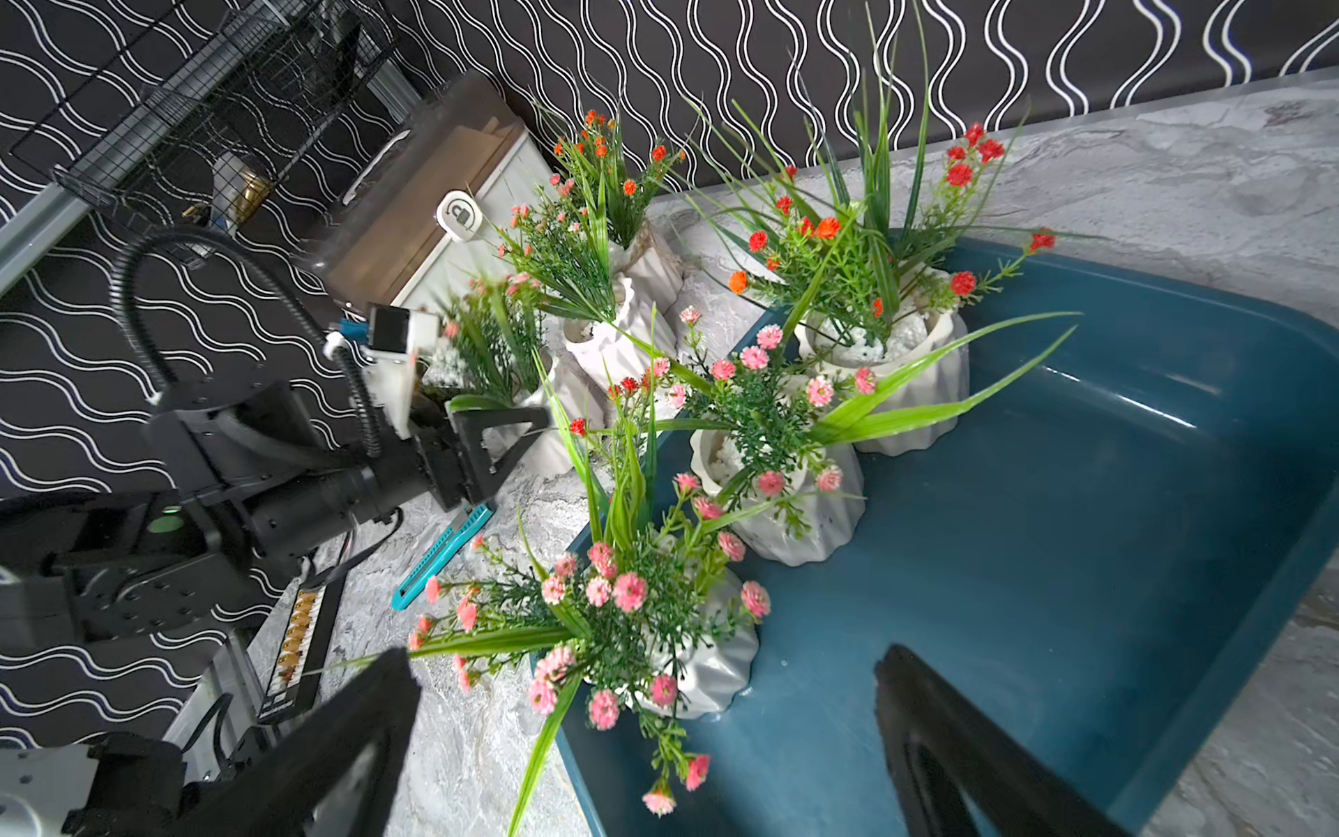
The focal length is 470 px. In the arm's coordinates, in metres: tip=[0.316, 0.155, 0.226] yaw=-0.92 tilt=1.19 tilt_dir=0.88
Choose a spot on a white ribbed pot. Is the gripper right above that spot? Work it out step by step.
White ribbed pot: pixel (713, 667)
Where the gripper would land: (854, 759)
Error right in the image ≈ -0.060 m
Error up in the image ≈ 0.039 m
Image right, in the arm's axes = (cos(yaw), sin(yaw)) = (cos(-0.92), sin(-0.92)) = (0.606, -0.796)
Image up, in the arm's axes = (-sin(yaw), cos(yaw)) = (0.796, 0.606)
Move = error right × image right + error up × image up = -0.060 × (0.606, -0.796) + 0.039 × (0.796, 0.606) = (-0.005, 0.071) m
Goal = tip + move = (0.316, 0.155) + (-0.005, 0.071) = (0.311, 0.226) m
Distance to move = √((-0.005)² + 0.071²) = 0.071 m
Lined up (within 0.02 m)? 0.071 ≥ 0.02, so no
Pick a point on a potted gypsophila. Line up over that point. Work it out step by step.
Potted gypsophila: pixel (639, 620)
Where the gripper would land: (854, 759)
Error right in the image ≈ -0.048 m
Error up in the image ≈ 0.035 m
Image right, in the arm's axes = (cos(yaw), sin(yaw)) = (cos(-0.92), sin(-0.92)) = (0.606, -0.796)
Image up, in the arm's axes = (-sin(yaw), cos(yaw)) = (0.796, 0.606)
Move = error right × image right + error up × image up = -0.048 × (0.606, -0.796) + 0.035 × (0.796, 0.606) = (-0.001, 0.059) m
Goal = tip + move = (0.316, 0.155) + (-0.001, 0.059) = (0.315, 0.214) m
Distance to move = √((-0.001)² + 0.059²) = 0.059 m
Lined up already (within 0.02 m)? 0.059 ≥ 0.02, so no
